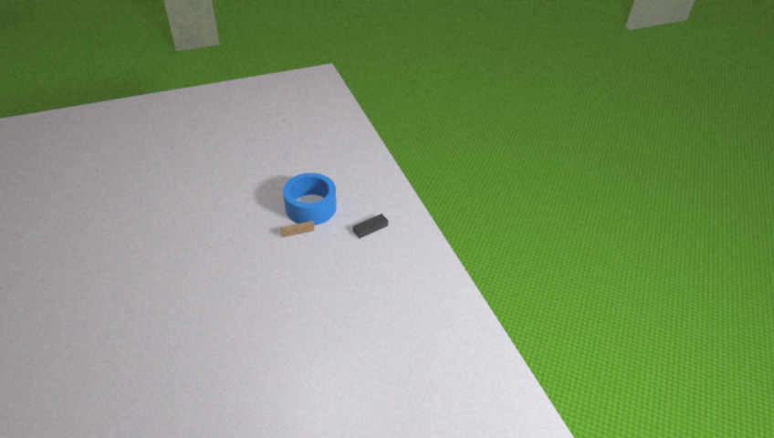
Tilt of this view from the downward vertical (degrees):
45°
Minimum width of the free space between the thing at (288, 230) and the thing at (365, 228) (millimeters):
73 mm
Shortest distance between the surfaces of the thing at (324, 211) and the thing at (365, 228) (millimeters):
55 mm
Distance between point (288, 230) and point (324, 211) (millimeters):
77 mm
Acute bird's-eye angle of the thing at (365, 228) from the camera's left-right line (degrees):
34°
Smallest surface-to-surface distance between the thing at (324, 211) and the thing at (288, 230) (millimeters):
6 mm
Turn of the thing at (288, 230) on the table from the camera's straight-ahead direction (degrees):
69°
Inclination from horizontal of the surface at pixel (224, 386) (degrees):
0°
